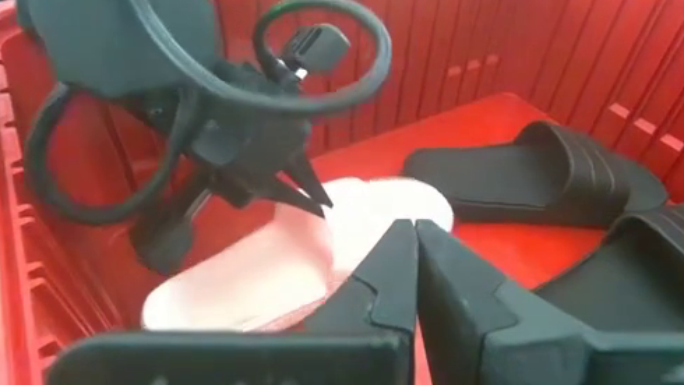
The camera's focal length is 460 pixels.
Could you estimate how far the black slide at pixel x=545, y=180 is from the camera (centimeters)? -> 45.3 centimeters
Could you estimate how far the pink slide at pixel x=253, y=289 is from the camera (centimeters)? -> 32.0 centimeters
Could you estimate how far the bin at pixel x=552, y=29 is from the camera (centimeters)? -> 54.2 centimeters
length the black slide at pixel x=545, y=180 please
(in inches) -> 10.4 inches
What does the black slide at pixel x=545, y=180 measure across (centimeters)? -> 10.4 centimeters
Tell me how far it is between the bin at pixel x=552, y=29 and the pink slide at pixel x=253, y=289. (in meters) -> 0.453 meters
